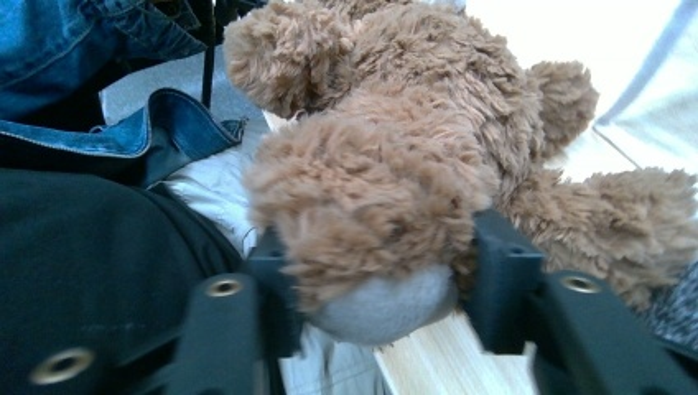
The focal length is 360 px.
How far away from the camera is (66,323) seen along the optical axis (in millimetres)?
168

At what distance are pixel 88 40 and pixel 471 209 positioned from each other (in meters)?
0.41

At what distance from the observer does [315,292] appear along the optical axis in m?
0.08

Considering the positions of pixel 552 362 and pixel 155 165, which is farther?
pixel 155 165

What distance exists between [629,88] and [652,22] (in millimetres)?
106

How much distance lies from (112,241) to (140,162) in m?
0.18

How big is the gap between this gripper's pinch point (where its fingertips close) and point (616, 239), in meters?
0.10

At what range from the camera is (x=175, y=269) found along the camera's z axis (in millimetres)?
235

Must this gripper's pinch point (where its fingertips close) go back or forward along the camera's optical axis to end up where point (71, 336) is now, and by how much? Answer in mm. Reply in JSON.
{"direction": "forward", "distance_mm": 53}

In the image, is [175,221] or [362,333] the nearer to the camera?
[362,333]

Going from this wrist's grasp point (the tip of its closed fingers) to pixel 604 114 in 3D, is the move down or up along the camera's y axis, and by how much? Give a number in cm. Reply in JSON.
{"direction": "up", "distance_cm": 7.0}

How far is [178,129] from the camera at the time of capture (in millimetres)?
403

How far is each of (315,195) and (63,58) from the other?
0.40 metres

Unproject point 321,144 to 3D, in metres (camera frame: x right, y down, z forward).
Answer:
(-0.007, -0.013, 0.091)

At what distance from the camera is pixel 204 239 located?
0.28 meters

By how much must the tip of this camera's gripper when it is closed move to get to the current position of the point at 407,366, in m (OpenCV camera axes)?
(0.022, 0.082, 0.074)

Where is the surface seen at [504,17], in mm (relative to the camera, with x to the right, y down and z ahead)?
(162, -187, 369)

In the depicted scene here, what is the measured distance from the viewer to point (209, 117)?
402 millimetres

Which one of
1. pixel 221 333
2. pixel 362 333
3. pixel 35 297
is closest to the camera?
pixel 221 333

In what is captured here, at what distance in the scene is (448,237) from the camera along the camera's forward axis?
81 millimetres

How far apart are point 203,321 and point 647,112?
334 mm

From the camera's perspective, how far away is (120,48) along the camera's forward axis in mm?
371

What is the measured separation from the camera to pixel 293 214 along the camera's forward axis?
3.27 inches

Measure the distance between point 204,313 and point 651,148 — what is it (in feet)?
0.99

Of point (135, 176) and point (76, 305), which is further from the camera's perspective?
point (135, 176)

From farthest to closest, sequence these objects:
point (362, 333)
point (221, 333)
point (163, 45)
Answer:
point (163, 45), point (362, 333), point (221, 333)

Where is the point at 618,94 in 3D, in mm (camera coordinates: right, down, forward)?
(214, -81, 281)
